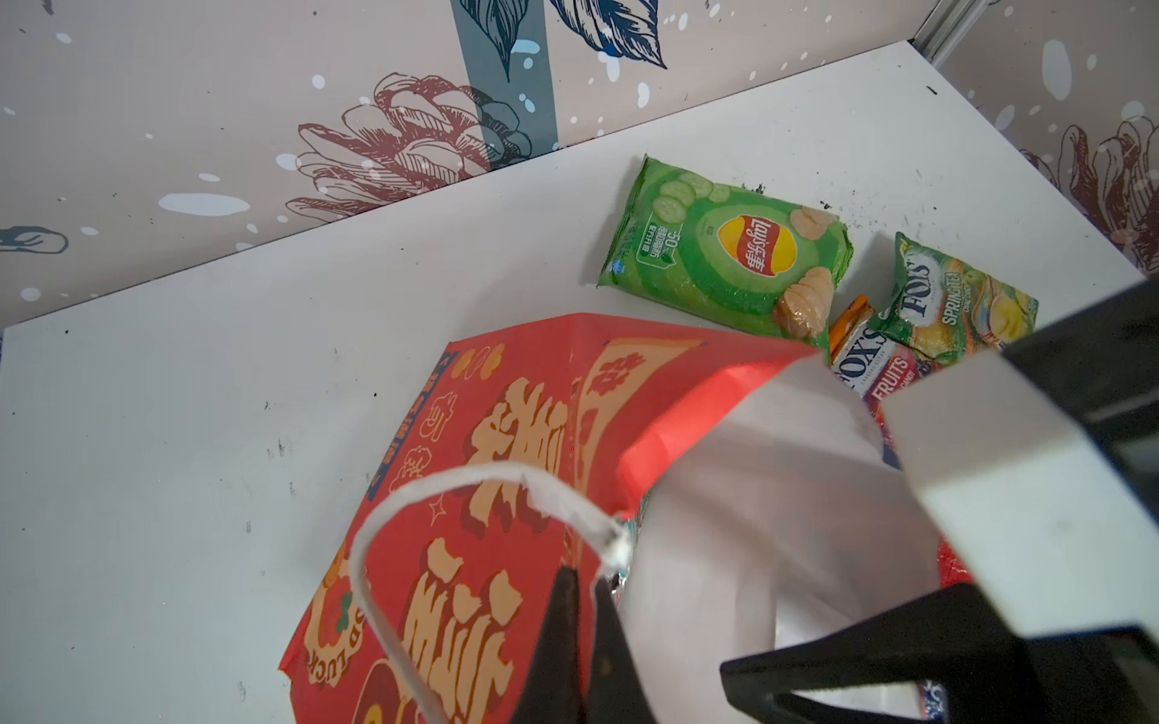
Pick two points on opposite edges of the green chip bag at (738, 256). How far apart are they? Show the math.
Physical size ≈ 20.8 cm
Edge pixels: (620, 220), (834, 286)
Size in pixels = √((834 − 620)² + (286 − 220)²) = 224 px
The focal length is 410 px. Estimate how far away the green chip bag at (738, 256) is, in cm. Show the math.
Depth = focal length × physical size ÷ size in pixels = 410 × 20.8 ÷ 224 = 38.1 cm
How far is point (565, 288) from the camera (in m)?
0.422
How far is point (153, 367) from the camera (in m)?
0.385
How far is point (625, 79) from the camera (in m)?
0.470
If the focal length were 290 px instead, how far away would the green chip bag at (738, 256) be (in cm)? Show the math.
Depth = focal length × physical size ÷ size in pixels = 290 × 20.8 ÷ 224 = 26.9 cm
